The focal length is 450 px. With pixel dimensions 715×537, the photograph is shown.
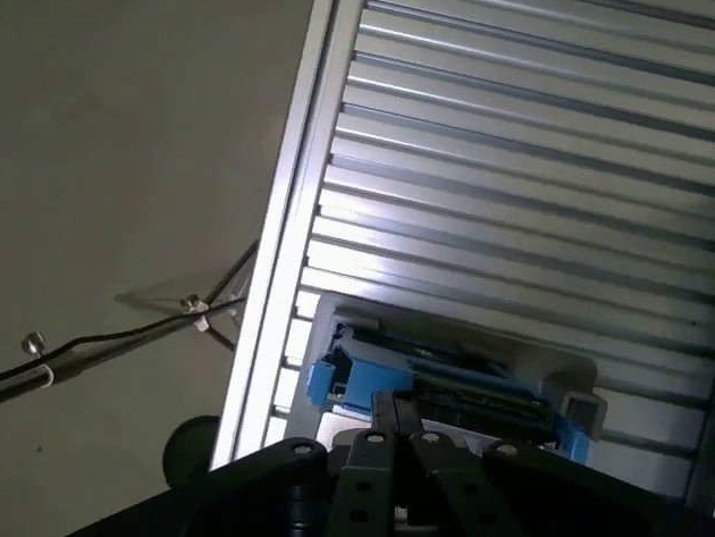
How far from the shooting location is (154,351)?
119.1 cm

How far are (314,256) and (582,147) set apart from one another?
0.712 ft

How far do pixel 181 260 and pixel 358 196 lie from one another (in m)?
0.958

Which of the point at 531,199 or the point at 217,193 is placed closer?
the point at 531,199

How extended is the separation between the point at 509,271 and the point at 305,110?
7.73 inches

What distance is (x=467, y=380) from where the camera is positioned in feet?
0.684

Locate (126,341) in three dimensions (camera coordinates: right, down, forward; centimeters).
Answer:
(-29.0, 9.1, 56.0)

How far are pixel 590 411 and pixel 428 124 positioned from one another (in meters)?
0.235

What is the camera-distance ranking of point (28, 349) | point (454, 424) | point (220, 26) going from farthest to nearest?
point (220, 26)
point (28, 349)
point (454, 424)

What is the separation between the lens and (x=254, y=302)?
1.135 feet

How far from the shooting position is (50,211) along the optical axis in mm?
1192

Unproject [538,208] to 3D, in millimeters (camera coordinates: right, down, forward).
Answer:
(136, -45, 337)

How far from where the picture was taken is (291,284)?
0.344 metres

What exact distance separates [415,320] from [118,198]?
110.5cm

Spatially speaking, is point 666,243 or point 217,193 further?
point 217,193

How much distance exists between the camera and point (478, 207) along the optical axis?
1.112 feet

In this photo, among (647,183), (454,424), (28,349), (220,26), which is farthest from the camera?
(220,26)

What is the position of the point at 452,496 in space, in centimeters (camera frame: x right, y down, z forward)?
(1.7, 4.1, 7.9)

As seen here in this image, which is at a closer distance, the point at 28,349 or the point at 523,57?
the point at 523,57

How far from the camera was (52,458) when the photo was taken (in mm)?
1200

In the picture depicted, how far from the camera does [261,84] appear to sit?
1163 mm

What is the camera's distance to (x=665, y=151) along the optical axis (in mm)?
333

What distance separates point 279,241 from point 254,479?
270 millimetres
